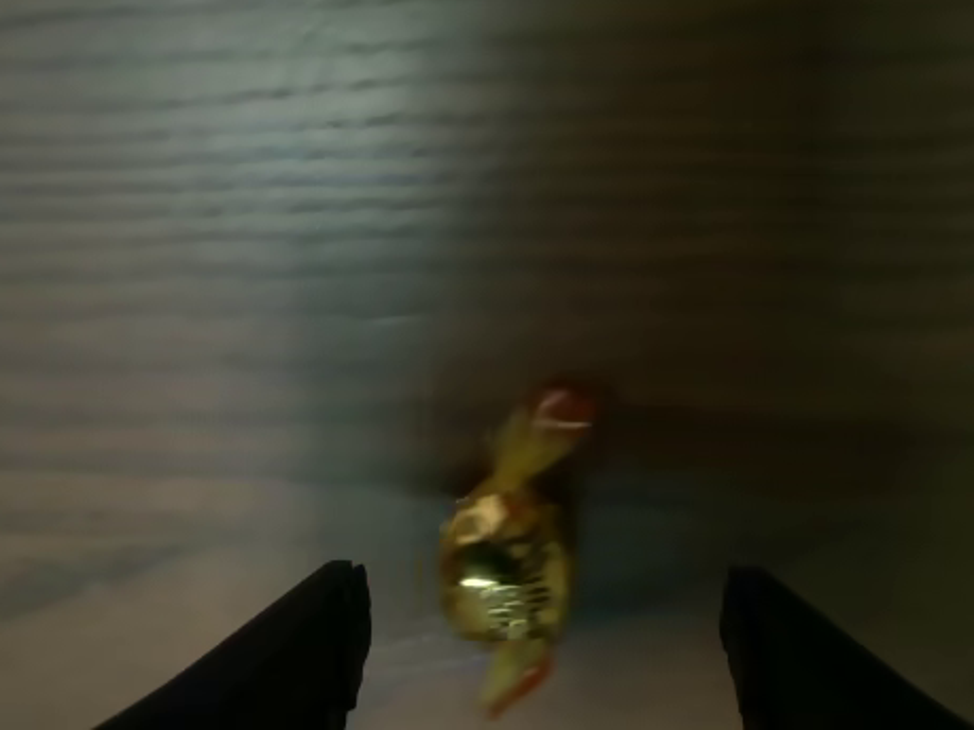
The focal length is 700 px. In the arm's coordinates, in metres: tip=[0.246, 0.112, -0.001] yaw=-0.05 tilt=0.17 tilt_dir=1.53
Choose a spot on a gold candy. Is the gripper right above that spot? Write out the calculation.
Gold candy: at (506, 561)
Where the gripper would land: (557, 549)
Gap right in the image ≈ -0.008 m
Gap up in the image ≈ -0.001 m
Image right, in the arm's axes = (cos(yaw), sin(yaw)) = (cos(-0.05), sin(-0.05)) = (0.999, -0.050)
Image up, in the arm's axes = (-sin(yaw), cos(yaw)) = (0.050, 0.999)
Move = gap right × image right + gap up × image up = -0.008 × (0.999, -0.050) + (-0.001) × (0.050, 0.999) = (-0.008, -0.001) m
Goal = tip + move = (0.246, 0.112) + (-0.008, -0.001) = (0.238, 0.111) m
Length of the move = √((-0.008)² + (-0.001)²) = 0.008 m
Lined up (within 0.02 m)? 0.008 < 0.02, so yes
